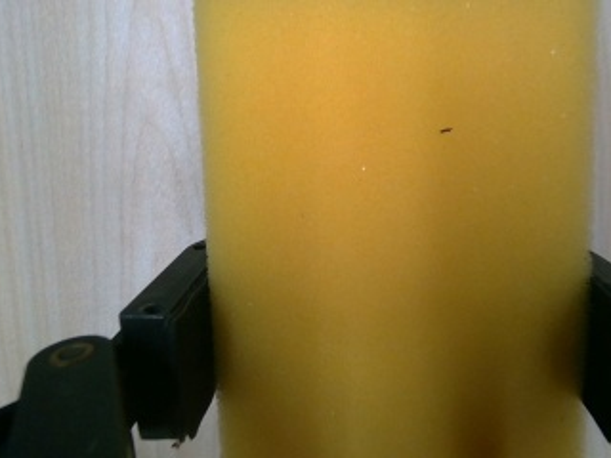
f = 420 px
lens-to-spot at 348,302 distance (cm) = 6.1
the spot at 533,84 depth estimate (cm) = 5.6
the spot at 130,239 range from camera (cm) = 14.4
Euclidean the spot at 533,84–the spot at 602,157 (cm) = 10.5
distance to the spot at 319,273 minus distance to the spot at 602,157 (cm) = -7.3
